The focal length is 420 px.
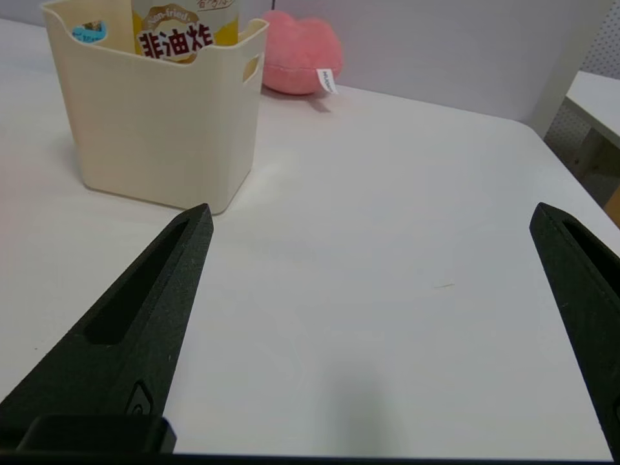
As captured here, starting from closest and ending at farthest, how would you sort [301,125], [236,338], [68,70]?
[236,338]
[68,70]
[301,125]

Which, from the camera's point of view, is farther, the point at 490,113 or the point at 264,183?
the point at 490,113

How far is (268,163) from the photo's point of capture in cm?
39.8

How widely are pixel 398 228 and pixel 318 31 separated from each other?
30.8 centimetres

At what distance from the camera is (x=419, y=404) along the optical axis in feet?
0.70

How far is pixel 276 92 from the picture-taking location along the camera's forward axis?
0.55 m

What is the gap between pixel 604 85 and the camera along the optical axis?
934 millimetres

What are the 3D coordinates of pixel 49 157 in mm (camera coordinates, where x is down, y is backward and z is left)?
(-61, -351, 211)

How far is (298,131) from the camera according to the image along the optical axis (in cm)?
46.8

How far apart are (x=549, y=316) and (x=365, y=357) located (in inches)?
5.66

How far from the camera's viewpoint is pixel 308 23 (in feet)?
1.72

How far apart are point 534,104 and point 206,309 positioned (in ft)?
1.92

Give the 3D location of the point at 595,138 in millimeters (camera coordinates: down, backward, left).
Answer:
(-192, -817, -583)

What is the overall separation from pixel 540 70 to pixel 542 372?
1.637 feet

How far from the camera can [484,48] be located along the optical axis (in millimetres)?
569

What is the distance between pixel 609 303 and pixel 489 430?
15.8 cm

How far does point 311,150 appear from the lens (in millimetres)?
434

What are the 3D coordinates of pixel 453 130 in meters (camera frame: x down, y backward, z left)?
(-0.135, -0.546, -0.191)

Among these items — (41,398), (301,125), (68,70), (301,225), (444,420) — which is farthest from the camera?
(301,125)

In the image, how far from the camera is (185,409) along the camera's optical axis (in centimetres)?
19.7

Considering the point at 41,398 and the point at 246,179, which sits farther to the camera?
the point at 246,179

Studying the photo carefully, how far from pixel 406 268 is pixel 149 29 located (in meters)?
0.22

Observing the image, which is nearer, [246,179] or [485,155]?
[246,179]
